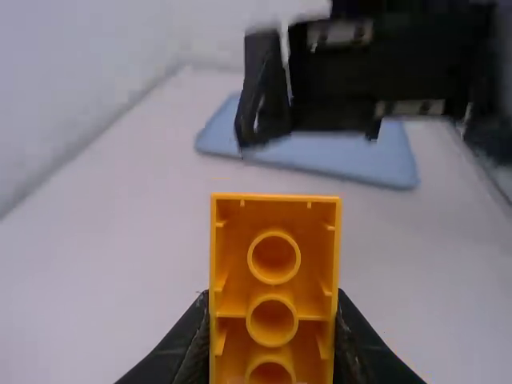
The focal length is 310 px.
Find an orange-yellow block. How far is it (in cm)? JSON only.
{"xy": [274, 247], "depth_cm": 8.7}
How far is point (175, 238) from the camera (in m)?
0.379
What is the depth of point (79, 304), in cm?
30.4
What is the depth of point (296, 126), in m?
0.199
